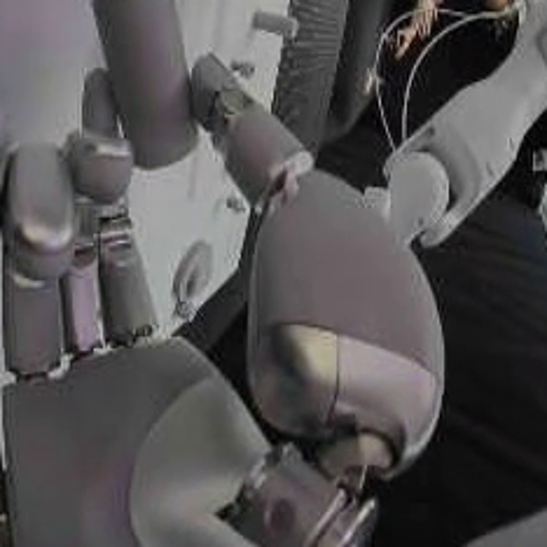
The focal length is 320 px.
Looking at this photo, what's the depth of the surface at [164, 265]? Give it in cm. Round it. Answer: 30
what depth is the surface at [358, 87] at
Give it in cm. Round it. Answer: 129
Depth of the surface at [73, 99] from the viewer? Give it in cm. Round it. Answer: 13
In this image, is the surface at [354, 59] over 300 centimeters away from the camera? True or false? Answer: False
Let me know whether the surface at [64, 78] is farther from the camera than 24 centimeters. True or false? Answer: False
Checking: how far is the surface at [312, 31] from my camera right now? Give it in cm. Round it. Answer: 43
